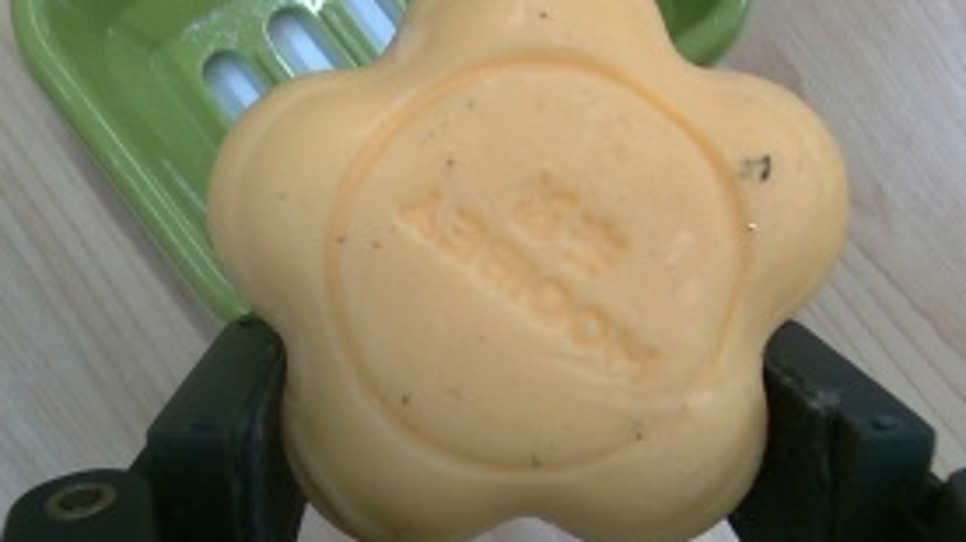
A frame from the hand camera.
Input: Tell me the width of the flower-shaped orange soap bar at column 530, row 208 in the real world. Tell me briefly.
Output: I'd estimate 0.062m.
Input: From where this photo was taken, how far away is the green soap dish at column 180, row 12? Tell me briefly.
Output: I'd estimate 0.154m.
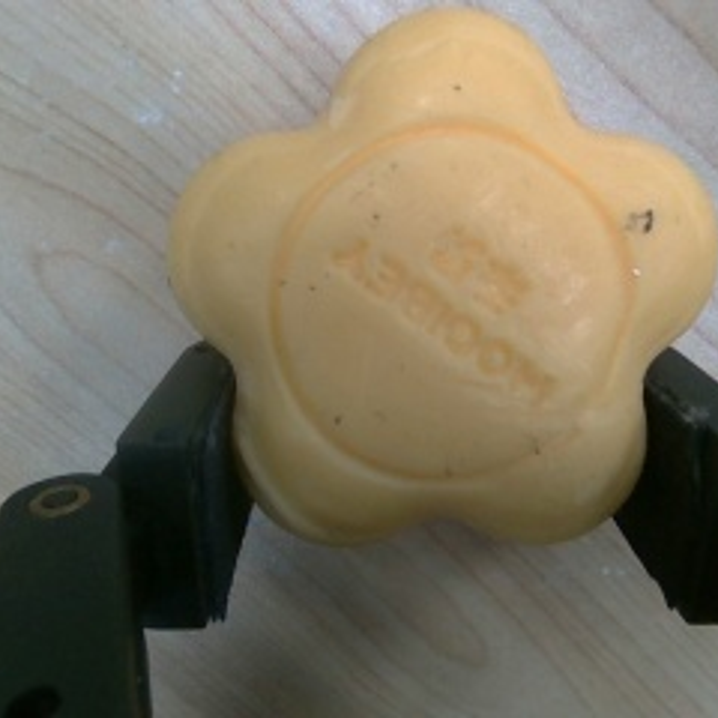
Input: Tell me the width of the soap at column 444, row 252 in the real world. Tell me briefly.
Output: I'd estimate 0.060m.
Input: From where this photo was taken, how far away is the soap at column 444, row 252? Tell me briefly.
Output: I'd estimate 0.065m.
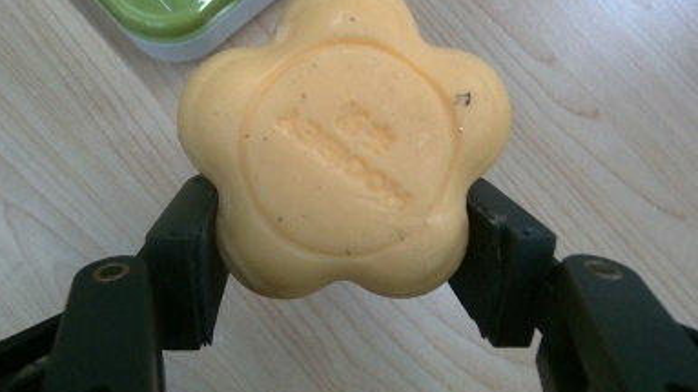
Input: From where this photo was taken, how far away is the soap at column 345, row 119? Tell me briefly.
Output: I'd estimate 0.068m.
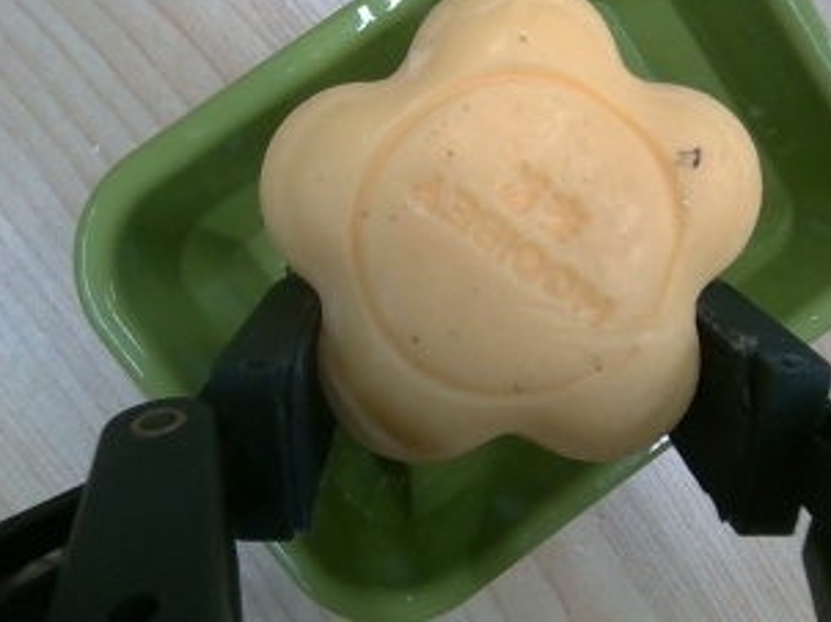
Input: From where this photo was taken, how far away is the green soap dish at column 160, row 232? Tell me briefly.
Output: I'd estimate 0.101m.
